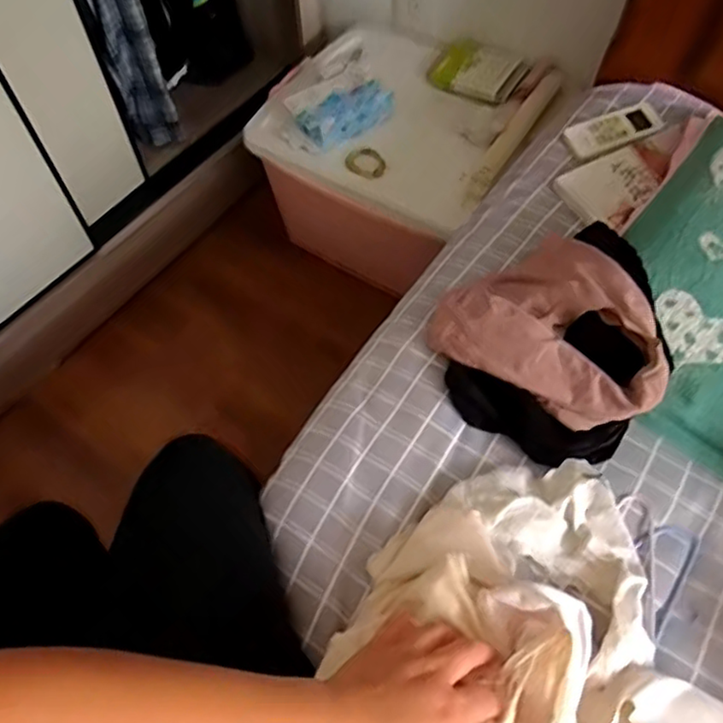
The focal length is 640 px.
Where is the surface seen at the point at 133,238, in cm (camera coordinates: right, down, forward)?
(-45.9, -24.7, 128.7)

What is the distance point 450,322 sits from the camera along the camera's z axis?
2.303 ft

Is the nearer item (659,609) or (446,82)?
(659,609)

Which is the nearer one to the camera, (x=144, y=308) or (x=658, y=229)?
(x=658, y=229)

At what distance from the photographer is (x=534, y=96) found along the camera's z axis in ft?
3.819

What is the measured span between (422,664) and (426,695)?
0.023 m

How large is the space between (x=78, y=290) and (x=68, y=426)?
25.9 centimetres

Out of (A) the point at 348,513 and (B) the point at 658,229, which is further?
(B) the point at 658,229

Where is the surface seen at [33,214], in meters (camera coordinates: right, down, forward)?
(-0.619, -0.278, 1.205)

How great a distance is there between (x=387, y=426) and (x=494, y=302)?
0.577ft

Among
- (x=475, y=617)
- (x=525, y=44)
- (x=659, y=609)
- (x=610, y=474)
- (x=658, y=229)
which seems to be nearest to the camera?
(x=475, y=617)

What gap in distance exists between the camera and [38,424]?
1205 mm

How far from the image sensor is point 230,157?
1432 millimetres

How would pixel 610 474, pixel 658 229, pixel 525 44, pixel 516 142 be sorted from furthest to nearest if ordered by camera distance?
pixel 525 44
pixel 516 142
pixel 658 229
pixel 610 474

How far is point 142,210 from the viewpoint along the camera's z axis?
1328 millimetres

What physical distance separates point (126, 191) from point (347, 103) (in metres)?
0.550

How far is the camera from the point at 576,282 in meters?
0.672

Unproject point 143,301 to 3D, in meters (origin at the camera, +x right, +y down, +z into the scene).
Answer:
(-0.466, -0.129, 1.362)

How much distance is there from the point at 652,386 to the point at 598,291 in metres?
0.115

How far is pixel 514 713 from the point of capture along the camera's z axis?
0.442 meters

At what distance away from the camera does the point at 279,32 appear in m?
1.577

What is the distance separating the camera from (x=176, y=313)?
1323 mm

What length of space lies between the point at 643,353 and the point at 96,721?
54.9cm
